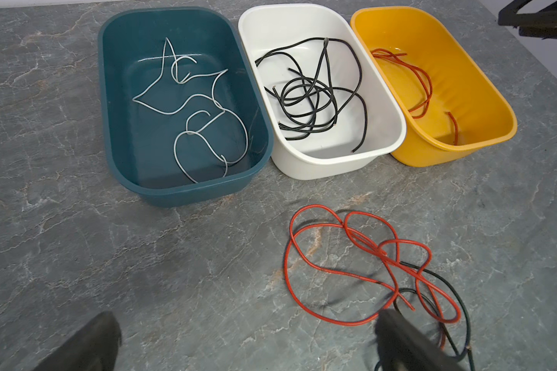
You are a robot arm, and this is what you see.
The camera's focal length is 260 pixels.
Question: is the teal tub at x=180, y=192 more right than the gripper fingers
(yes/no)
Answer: No.

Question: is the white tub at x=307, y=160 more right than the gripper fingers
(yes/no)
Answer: Yes.

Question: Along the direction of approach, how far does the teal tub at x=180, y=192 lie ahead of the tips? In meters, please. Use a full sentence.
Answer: Looking down the gripper's axis, the fingertips are behind the teal tub at x=180, y=192 by 0.144 m.

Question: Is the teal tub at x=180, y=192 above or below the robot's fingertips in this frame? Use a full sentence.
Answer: In the frame, the teal tub at x=180, y=192 is above the robot's fingertips.

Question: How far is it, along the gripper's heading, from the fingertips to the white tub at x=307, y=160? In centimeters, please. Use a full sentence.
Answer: The white tub at x=307, y=160 lies ahead of the gripper tips, along the gripper axis, by 18.4 cm.

